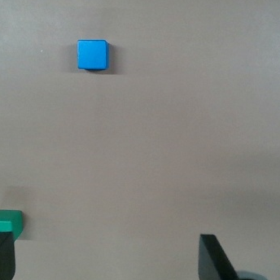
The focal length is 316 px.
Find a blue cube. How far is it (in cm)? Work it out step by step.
Pixel: (93, 54)
Edge pixels: (77, 54), (109, 54)
Apparent span = 109 − 77 = 32 px
True span ≈ 5.4 cm
Depth = focal length × true span / apparent span = 316 × 5.4 / 32 = 53.3 cm
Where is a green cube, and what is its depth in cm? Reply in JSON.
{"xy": [6, 223], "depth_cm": 61.0}
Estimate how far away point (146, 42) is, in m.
0.585
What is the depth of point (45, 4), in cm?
57.9
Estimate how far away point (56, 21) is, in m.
0.584
